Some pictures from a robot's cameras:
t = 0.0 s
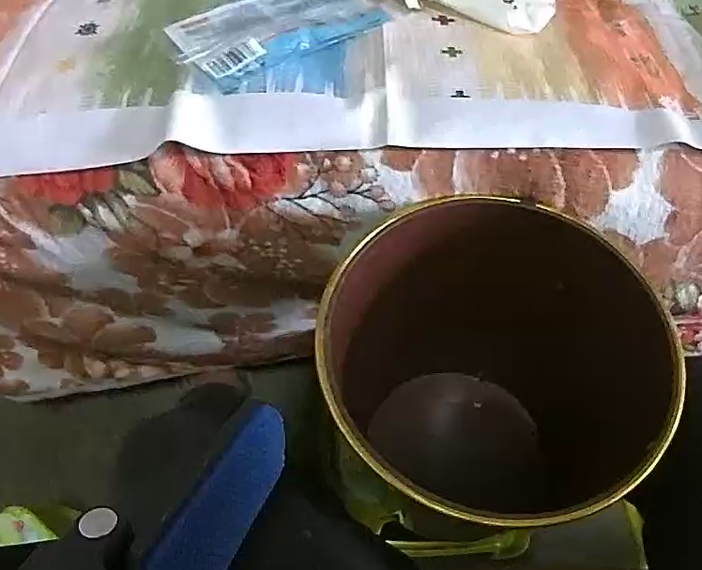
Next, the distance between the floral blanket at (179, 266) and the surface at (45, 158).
149 millimetres
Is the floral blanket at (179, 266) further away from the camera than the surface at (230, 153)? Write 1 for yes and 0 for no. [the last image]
1
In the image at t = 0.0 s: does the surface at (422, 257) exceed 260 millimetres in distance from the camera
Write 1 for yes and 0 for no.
1
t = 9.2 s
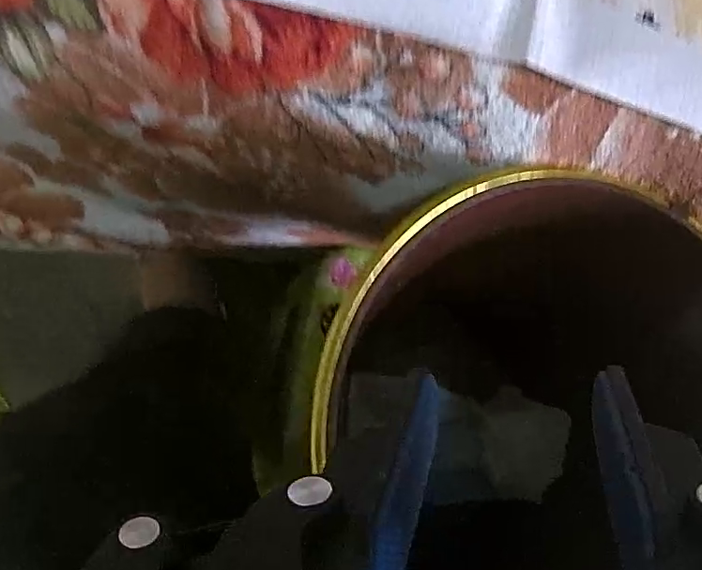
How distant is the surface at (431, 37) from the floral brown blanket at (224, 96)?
90 millimetres
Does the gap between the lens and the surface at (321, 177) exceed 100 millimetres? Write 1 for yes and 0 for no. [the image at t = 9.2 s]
1
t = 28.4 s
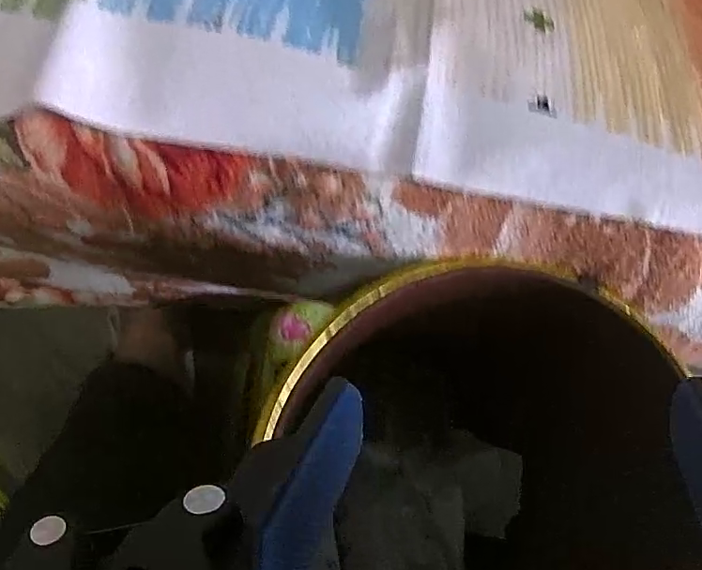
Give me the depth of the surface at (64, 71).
197 millimetres
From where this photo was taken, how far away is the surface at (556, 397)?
372 millimetres
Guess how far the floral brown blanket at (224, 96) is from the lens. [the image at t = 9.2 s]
231 millimetres
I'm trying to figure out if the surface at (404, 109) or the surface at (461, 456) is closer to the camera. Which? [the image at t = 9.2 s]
the surface at (404, 109)
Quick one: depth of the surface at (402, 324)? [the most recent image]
328 millimetres
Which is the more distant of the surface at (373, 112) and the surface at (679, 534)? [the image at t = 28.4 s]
the surface at (679, 534)
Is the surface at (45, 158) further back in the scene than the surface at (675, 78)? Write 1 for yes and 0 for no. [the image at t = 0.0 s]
0
